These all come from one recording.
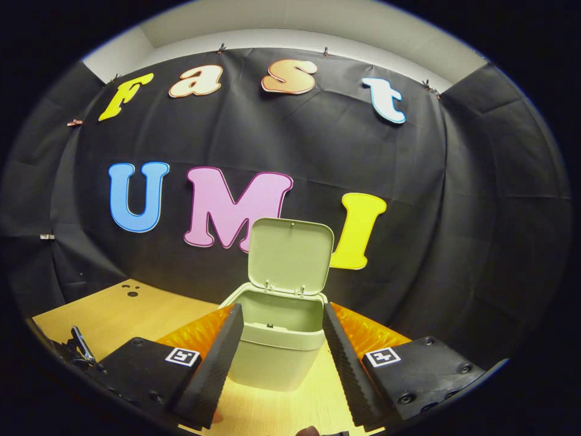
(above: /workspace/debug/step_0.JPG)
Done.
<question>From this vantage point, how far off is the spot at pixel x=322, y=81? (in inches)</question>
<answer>~21.5 inches</answer>
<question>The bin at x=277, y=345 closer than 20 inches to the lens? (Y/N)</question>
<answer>Y</answer>
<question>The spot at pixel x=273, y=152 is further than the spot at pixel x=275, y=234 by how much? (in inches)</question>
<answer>~5.7 inches</answer>
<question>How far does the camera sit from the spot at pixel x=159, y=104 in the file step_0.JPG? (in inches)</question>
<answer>~19.6 inches</answer>
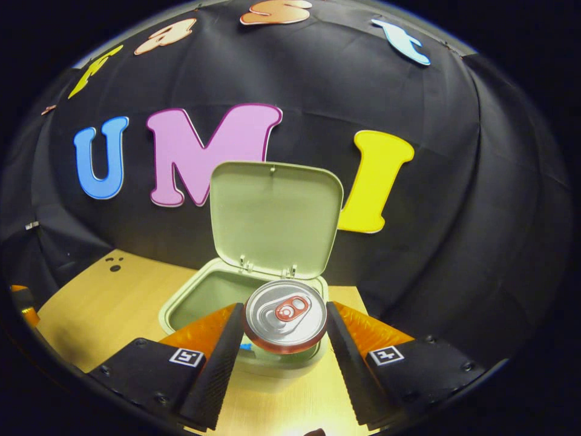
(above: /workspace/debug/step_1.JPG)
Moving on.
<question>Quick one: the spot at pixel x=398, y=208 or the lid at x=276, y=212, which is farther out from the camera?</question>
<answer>the spot at pixel x=398, y=208</answer>
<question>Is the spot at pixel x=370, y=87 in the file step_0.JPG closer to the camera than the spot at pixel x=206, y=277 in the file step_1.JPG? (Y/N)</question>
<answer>N</answer>
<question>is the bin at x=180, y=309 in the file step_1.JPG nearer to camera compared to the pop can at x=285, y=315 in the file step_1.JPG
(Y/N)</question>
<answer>N</answer>
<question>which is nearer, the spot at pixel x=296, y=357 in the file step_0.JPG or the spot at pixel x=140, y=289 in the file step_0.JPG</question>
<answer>the spot at pixel x=296, y=357 in the file step_0.JPG</answer>
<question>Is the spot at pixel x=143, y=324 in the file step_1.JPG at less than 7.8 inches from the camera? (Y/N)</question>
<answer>N</answer>
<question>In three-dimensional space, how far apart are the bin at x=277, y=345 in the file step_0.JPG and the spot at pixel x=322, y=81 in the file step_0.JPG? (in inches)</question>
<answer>~34.1 inches</answer>
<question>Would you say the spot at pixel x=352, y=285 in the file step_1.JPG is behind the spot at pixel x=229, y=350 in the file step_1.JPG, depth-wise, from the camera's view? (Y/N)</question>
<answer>Y</answer>
